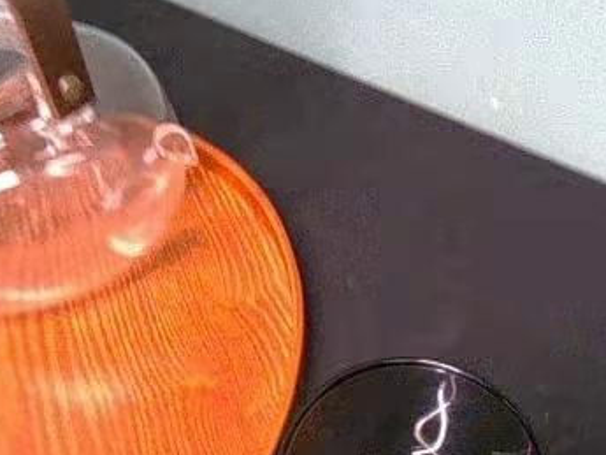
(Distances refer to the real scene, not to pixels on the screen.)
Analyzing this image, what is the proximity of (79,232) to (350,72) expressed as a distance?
227mm

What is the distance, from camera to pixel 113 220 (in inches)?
11.26

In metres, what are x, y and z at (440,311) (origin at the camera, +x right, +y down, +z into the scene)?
(0.061, 0.037, 0.300)

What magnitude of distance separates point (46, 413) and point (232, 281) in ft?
0.304

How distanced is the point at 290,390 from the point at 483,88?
0.212m

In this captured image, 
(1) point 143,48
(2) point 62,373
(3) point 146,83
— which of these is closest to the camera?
(2) point 62,373

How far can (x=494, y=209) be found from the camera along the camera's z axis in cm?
34.6

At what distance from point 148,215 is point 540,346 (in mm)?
170

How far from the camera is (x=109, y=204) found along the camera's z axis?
0.284m

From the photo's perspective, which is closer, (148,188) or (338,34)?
(148,188)

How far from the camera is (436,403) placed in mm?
186

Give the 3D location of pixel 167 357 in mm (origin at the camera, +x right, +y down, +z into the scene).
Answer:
(-55, 54, 290)

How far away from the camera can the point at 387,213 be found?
0.350 m

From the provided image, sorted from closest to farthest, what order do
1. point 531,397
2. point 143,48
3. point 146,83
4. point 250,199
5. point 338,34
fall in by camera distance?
1. point 531,397
2. point 146,83
3. point 250,199
4. point 338,34
5. point 143,48

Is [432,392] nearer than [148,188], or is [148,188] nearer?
[432,392]

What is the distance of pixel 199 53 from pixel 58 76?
235mm

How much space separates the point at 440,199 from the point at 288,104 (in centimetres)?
12.4

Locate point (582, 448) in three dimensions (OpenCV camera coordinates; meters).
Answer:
(0.105, 0.083, 0.245)

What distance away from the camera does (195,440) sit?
259mm

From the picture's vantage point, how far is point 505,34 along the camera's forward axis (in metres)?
0.354

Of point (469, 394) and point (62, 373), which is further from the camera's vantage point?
point (62, 373)

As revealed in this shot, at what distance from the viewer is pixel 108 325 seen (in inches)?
12.03

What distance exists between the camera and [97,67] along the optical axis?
0.973 feet
